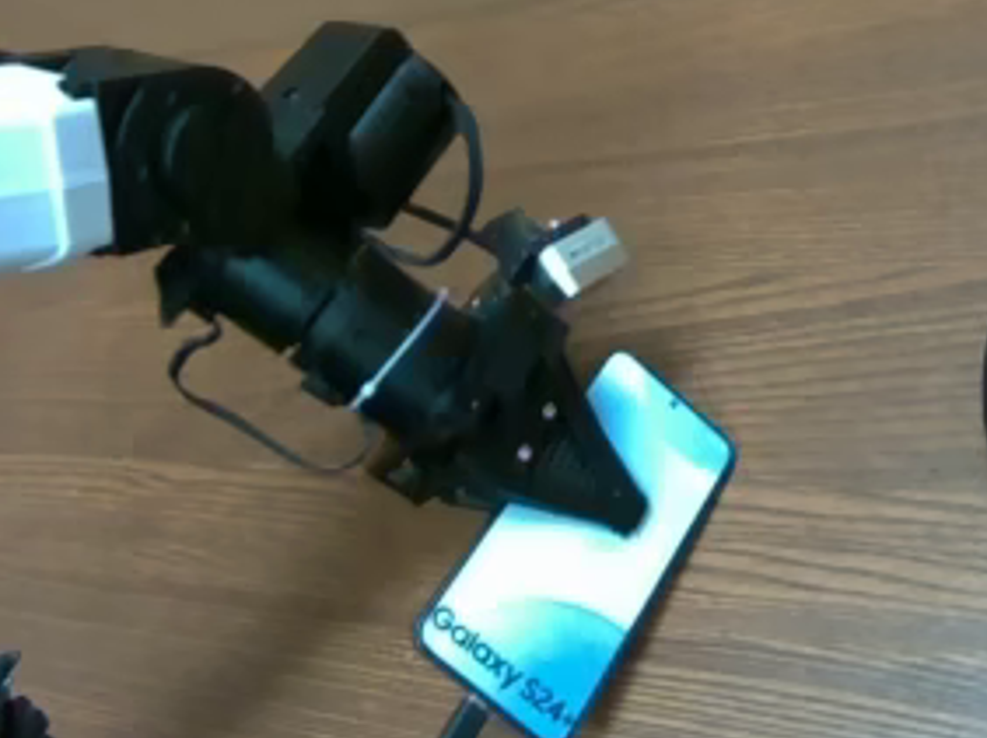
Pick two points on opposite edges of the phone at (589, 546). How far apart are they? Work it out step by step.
True size: about 15.4 cm
Edges: (483, 695), (691, 406)
Apparent size = sqrt((691 - 483)^2 + (695 - 406)^2) = 356 px
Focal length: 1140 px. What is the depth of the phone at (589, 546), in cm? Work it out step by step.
Depth = focal length * true size / apparent size = 1140 * 15.4 / 356 = 49.3 cm
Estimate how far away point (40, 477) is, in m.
0.686
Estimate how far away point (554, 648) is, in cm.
44.5
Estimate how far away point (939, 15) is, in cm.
63.7
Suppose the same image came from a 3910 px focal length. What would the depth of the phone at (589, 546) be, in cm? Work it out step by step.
Depth = focal length * true size / apparent size = 3910 * 15.4 / 356 = 169.1 cm
